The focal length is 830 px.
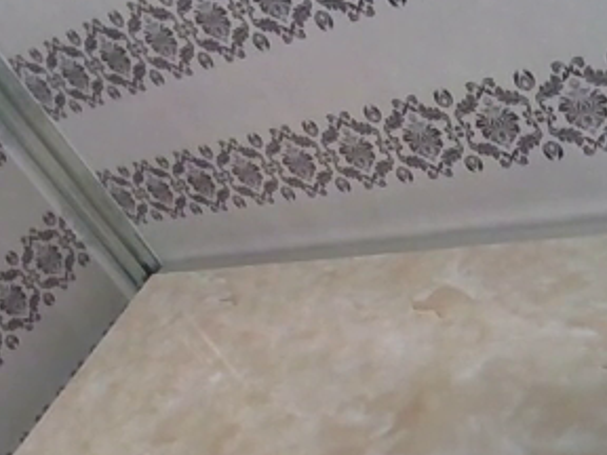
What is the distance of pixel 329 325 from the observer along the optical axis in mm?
617

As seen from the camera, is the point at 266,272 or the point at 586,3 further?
the point at 266,272

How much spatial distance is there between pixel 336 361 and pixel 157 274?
1.050 feet

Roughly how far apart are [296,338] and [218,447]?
106 mm

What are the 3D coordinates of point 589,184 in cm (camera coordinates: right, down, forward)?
(19.2, -2.8, 57.1)

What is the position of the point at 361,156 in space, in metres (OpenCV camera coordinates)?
(0.044, -0.053, 0.656)

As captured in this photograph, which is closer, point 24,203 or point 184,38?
point 184,38

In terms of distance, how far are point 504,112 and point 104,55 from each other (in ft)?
1.134

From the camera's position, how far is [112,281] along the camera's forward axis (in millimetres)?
891

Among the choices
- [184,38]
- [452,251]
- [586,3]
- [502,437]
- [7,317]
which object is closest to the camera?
[502,437]

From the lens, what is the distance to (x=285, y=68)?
0.633 m

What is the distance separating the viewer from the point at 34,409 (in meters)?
0.803

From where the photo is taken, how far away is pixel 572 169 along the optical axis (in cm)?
57.0

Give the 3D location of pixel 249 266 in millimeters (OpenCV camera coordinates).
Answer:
(-49, 37, 752)

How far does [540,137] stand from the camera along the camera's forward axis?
22.29 inches

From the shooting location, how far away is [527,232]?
590mm

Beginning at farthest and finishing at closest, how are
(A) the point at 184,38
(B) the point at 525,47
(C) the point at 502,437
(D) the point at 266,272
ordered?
(D) the point at 266,272, (A) the point at 184,38, (B) the point at 525,47, (C) the point at 502,437

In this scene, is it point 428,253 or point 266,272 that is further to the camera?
point 266,272

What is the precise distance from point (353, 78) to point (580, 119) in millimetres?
160

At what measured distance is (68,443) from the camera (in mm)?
672

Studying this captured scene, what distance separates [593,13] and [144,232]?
52.2cm

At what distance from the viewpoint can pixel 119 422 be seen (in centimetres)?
65.9

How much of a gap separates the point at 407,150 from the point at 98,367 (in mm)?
349
